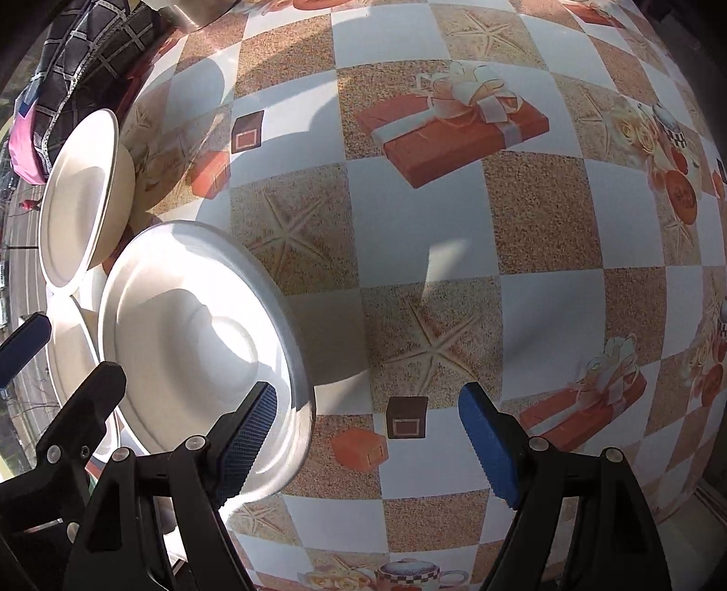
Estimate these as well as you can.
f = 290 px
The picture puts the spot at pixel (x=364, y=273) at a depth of 12.3 centimetres.
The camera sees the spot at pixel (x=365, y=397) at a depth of 12.9 centimetres.
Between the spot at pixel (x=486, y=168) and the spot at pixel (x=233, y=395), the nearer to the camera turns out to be the spot at pixel (x=486, y=168).
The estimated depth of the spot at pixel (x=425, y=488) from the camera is 12.9 centimetres.
